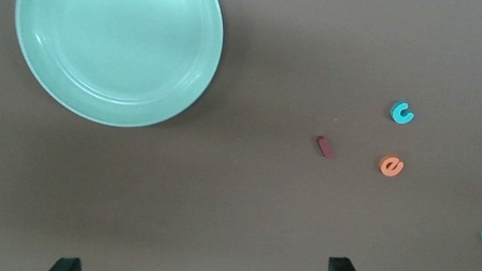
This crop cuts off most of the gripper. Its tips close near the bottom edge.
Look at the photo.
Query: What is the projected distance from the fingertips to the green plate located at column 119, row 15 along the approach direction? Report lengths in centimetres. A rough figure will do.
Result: 26 centimetres.
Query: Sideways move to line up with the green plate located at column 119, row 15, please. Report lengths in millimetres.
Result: 103 millimetres to the left.
